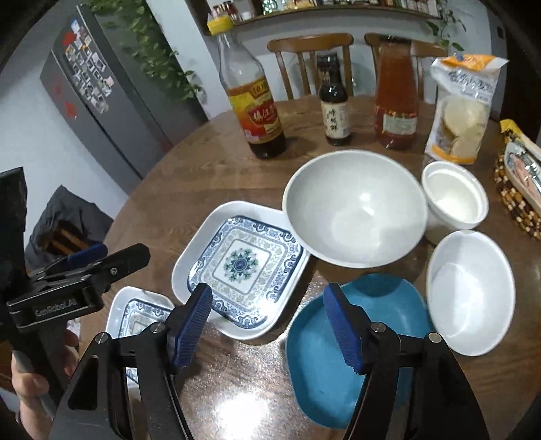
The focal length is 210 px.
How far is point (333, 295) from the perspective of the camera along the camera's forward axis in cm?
9.8

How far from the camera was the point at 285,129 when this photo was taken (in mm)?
382

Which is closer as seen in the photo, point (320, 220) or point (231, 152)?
point (320, 220)

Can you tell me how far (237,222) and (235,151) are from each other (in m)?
0.187

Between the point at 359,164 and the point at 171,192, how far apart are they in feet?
1.104

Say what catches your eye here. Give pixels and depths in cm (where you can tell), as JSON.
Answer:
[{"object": "small white cup-shaped bowl", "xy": [455, 196]}, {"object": "large white ceramic bowl", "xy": [355, 213], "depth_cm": 22.9}, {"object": "blue rounded dish", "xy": [321, 361], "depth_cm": 15.9}, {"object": "shallow white bowl", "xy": [470, 291]}]

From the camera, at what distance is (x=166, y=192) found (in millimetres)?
384

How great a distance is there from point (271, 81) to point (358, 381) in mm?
1434

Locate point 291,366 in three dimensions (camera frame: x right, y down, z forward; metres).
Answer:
(0.019, 0.112, 0.148)

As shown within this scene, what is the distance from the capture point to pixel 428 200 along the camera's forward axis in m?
0.153

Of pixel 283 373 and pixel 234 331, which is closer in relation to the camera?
pixel 283 373

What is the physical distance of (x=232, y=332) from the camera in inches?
7.46

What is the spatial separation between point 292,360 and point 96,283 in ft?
0.515

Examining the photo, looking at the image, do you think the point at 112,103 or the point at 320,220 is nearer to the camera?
the point at 320,220

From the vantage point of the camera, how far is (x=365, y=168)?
0.702 feet

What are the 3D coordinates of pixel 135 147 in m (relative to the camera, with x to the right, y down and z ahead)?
(-0.824, -0.520, 1.027)

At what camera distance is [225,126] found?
47.5 cm

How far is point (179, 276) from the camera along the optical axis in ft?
0.792
